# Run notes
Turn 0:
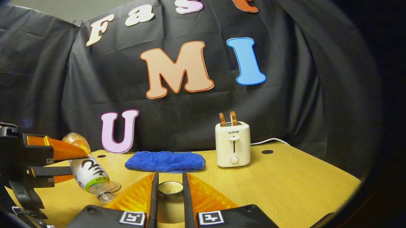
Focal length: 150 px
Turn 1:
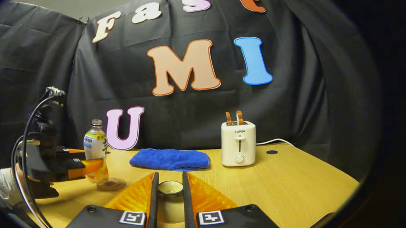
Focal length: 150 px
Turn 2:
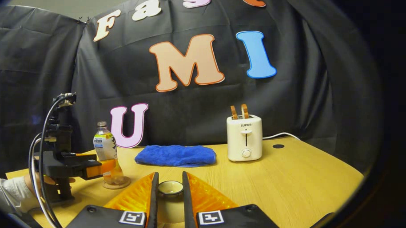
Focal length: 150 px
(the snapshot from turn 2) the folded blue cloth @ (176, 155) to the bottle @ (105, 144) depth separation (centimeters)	25.0
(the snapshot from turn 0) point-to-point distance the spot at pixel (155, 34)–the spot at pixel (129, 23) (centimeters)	29.9
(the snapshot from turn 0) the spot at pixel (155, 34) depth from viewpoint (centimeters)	73.6
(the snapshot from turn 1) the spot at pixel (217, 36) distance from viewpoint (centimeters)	71.3
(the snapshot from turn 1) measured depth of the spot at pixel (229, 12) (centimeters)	70.6
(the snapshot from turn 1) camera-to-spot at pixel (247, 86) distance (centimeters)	70.7
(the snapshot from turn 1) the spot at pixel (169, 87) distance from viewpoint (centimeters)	73.9
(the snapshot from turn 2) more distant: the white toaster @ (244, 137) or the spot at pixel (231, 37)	spot at pixel (231, 37)
